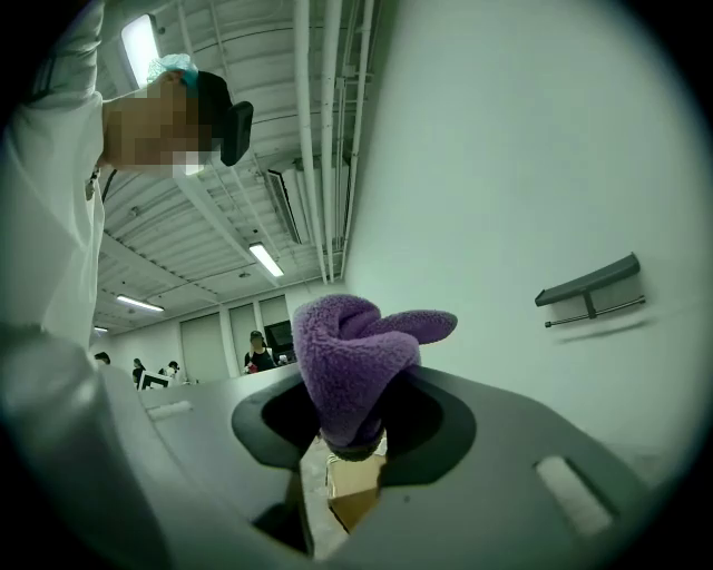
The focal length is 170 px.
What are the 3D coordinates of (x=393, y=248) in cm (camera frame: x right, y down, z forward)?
(31.6, -23.9, 134.6)

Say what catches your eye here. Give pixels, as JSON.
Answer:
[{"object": "cloth", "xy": [363, 352]}]

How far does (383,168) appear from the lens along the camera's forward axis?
3.687 ft

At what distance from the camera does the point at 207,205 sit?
1411mm

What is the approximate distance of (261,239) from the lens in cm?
253.7

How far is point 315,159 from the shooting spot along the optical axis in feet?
4.921

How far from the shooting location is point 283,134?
1.226 m

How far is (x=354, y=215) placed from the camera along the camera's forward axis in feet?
6.820

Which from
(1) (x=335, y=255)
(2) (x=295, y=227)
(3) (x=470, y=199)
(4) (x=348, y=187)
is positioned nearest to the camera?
(3) (x=470, y=199)

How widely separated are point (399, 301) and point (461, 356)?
2.458 ft

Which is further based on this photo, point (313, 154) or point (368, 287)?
point (368, 287)

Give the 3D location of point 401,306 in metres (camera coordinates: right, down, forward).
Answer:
(0.422, 0.263, 1.486)

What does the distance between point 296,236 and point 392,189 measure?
175.7cm

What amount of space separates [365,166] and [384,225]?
1.971 ft

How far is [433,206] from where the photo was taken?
2.571 feet

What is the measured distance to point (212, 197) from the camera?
1.497 meters

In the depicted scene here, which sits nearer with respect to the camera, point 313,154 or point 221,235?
point 313,154

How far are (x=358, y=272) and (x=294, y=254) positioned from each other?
148.1cm
